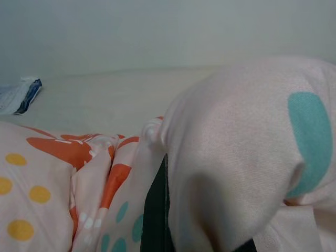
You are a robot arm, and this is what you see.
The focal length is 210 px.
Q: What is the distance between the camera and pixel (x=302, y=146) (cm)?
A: 6.1 centimetres
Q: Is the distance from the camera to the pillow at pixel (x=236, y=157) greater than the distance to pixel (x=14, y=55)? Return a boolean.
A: false
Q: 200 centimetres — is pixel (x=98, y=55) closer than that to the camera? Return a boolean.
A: true
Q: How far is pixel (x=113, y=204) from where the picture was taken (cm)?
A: 15.0 centimetres
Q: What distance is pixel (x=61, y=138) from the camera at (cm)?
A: 24.6 centimetres
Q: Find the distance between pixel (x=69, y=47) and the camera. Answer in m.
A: 0.810 metres
